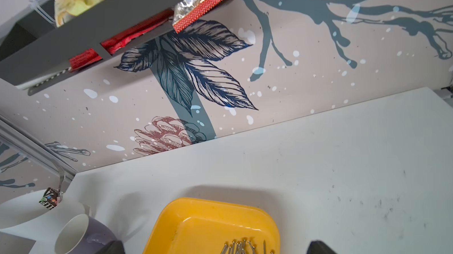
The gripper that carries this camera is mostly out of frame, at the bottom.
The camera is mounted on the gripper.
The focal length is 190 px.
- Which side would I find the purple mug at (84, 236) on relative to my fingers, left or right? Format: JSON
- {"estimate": "left"}
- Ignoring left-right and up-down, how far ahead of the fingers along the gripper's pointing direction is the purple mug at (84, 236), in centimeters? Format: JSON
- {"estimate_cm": 20.0}
